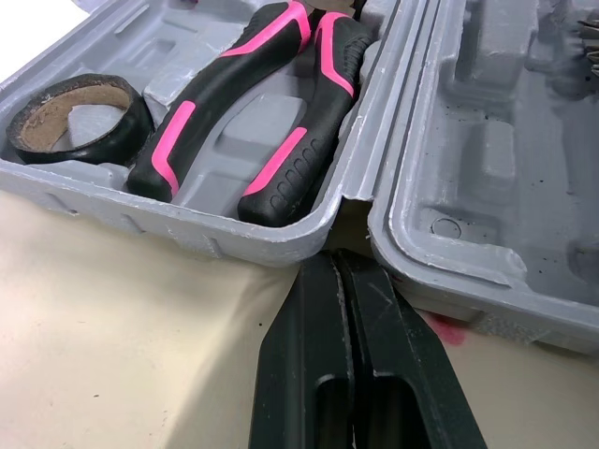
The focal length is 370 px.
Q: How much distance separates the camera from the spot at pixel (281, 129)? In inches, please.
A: 4.6
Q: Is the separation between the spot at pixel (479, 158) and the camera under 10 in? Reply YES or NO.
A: YES
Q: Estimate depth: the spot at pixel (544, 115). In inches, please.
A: 4.6
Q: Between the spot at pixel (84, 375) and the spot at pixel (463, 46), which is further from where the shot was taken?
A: spot at pixel (463, 46)
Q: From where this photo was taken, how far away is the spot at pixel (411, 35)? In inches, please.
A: 4.8
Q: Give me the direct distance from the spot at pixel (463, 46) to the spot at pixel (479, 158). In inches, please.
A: 2.0
